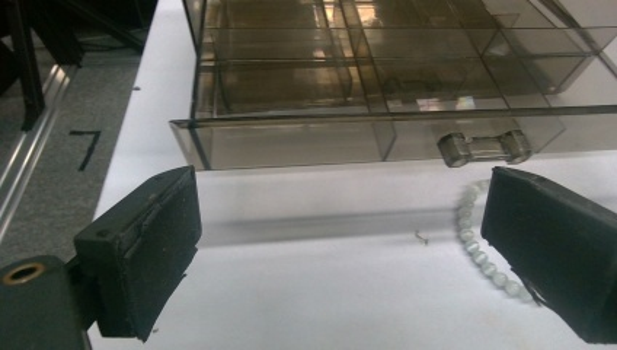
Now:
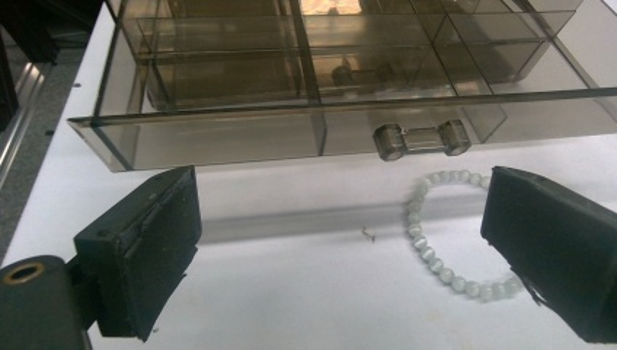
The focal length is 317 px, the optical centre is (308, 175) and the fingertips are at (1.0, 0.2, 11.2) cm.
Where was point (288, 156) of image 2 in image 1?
[352, 161]
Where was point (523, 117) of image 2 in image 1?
[579, 129]
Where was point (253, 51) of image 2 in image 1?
[310, 60]
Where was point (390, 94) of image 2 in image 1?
[435, 103]
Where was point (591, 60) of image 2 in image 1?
out of view
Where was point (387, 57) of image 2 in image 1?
[435, 68]
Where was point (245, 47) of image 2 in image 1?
[303, 56]
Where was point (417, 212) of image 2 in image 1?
[468, 217]
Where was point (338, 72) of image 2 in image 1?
[387, 81]
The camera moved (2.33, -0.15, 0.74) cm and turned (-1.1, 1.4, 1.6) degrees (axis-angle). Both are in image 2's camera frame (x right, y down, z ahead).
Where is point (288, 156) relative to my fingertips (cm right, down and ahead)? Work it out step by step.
Match in image 1: (352, 161)
Lens distortion: small
Corrected for the turn = (352, 161) rotated by (1.1, -1.4, -1.6) degrees = (344, 154)
Parallax in x = 344 - 288 = 56 px
Pixels from centre = 344 - 308 = 36 px
Depth = (focal length * move right - pixels from centre * move ahead) / parallax = (317 * 2.33 - 36 * 0.74) / 56 = (738.61 - 26.64) / 56 = 711.97 / 56 = 12.7 cm
Right of the camera = (x - centre x) * depth / focal length = (288 - 308) * 12.7 / 317 = -0.8 cm
Down from the camera = (y - centre y) * depth / focal length = (156 - 175) * 12.7 / 317 = -0.8 cm
Offset = (right, down, depth) - fingertips = (-0.8, -0.8, 12.7) - (1.0, 0.2, 11.2) = (-1.8, -1.0, 1.5) cm
Between the fingers? no
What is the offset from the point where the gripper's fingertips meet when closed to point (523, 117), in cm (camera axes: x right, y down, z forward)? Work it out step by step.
Match in image 1: (579, 129)
Lens distortion: small
Corrected for the turn = (579, 129) rotated by (1.1, -1.4, -1.6) degrees = (565, 116)
Parallax in x = 565 - 523 = 42 px
Pixels from centre = 565 - 308 = 257 px
Depth = (focal length * move right - pixels from centre * move ahead) / parallax = (317 * 2.33 - 257 * 0.74) / 42 = (738.61 - 190.18) / 42 = 548.43 / 42 = 13.1 cm
Right of the camera = (x - centre x) * depth / focal length = (523 - 308) * 13.1 / 317 = 8.9 cm
Down from the camera = (y - centre y) * depth / focal length = (117 - 175) * 13.1 / 317 = -2.4 cm
Offset = (right, down, depth) - fingertips = (8.9, -2.4, 13.1) - (1.0, 0.2, 11.2) = (7.9, -2.6, 1.9) cm
Between the fingers? no
